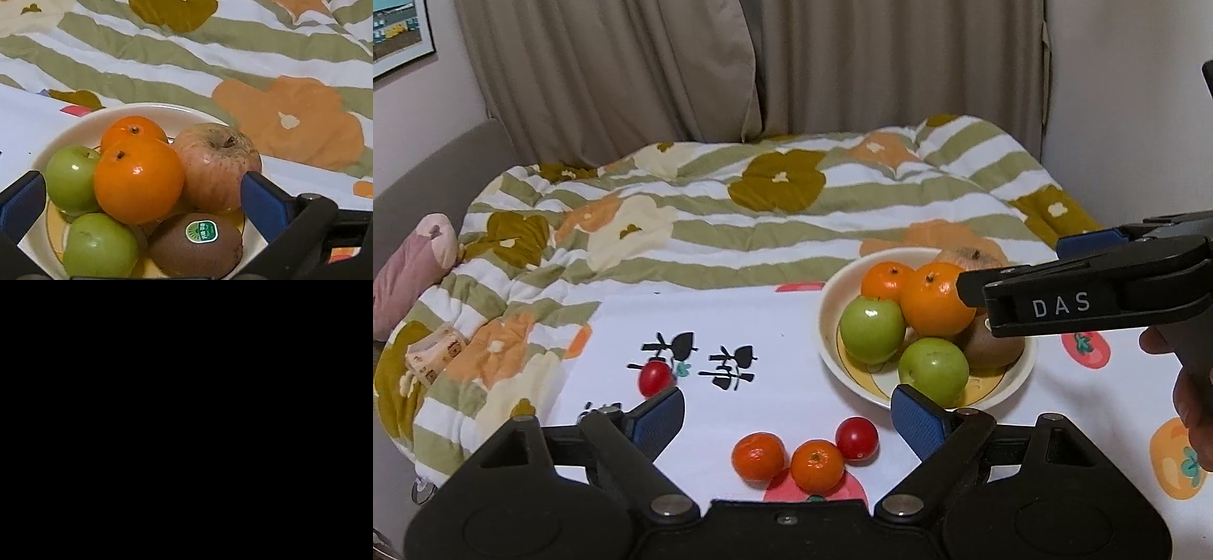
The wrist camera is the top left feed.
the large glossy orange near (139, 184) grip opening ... 0.059 m
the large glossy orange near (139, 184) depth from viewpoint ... 0.223 m
